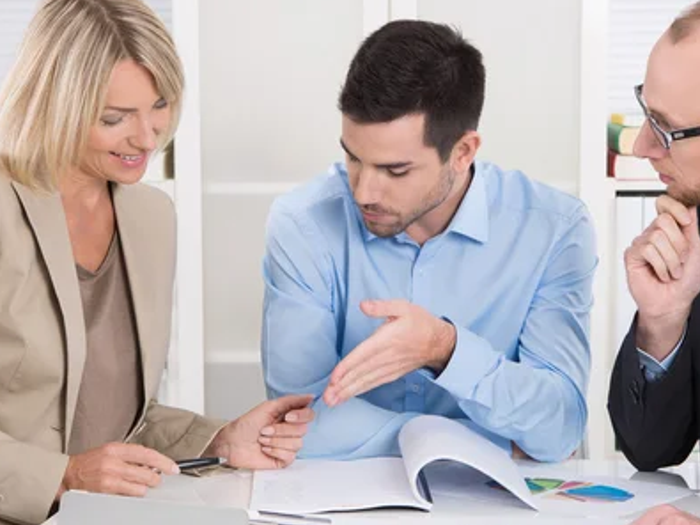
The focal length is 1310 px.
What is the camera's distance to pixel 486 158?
377 cm

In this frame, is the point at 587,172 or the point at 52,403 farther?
the point at 587,172

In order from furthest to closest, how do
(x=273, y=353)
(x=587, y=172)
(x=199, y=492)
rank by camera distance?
(x=587, y=172) > (x=273, y=353) > (x=199, y=492)

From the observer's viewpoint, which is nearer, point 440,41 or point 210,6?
point 440,41

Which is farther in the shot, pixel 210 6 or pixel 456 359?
pixel 210 6

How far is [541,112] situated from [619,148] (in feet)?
0.92

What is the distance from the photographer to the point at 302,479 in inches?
73.8

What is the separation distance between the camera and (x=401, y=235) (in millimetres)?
2301

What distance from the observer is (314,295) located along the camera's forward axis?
226cm

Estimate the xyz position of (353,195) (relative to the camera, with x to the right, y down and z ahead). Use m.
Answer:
(0.01, -0.12, 2.29)

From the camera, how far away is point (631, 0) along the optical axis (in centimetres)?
426

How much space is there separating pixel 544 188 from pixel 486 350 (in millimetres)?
476

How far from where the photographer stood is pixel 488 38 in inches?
148

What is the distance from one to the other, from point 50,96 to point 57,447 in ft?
1.76

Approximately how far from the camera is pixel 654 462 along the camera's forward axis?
198 cm

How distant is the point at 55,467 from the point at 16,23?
110 inches

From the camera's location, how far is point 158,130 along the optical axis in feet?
7.17

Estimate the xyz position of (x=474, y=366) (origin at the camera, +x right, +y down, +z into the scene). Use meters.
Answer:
(0.19, 0.16, 2.02)

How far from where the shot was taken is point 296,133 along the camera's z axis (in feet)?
12.5

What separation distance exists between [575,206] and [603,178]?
4.55 feet

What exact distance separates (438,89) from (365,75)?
0.45 ft

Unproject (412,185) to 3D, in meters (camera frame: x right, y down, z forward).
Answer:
(0.11, -0.13, 2.23)

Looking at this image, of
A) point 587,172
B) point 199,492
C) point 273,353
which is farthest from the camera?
point 587,172
